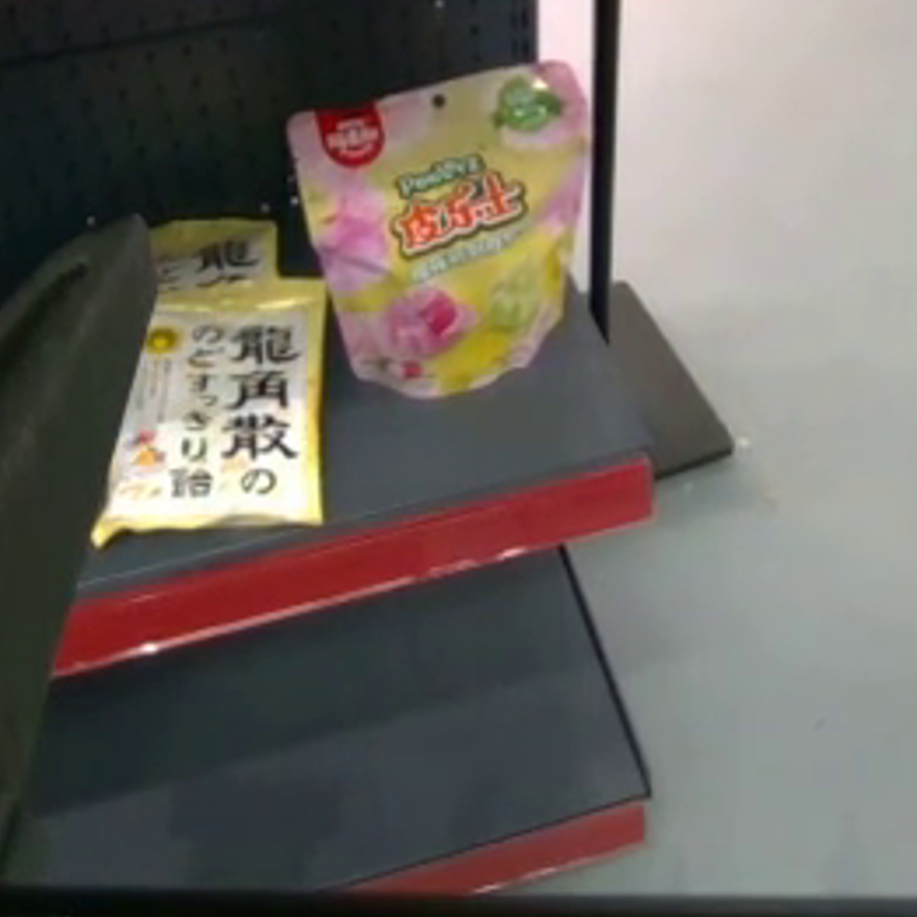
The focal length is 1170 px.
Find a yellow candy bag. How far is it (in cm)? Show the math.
Location: (446, 173)
Edges: (324, 266), (580, 208)
Apparent size = sqrt((580 - 324)^2 + (266 - 208)^2) = 262 px
Real size: about 15.9 cm
Depth = focal length * real size / apparent size = 1170 * 15.9 / 262 = 71.0 cm
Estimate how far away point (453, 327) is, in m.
0.722
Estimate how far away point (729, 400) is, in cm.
149.3
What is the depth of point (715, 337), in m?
1.582
